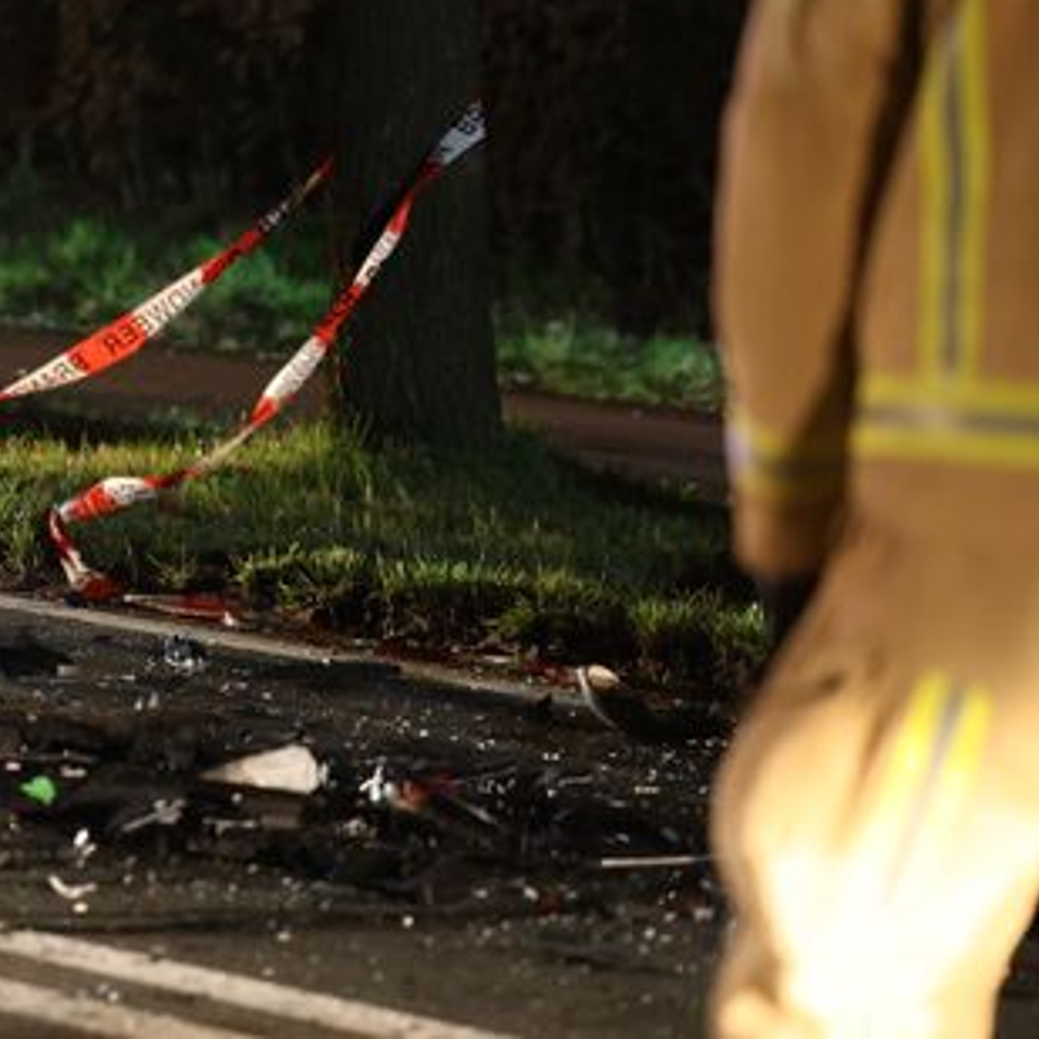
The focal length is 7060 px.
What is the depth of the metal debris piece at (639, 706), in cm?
1275.7
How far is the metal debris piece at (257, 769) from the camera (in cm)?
1130.6
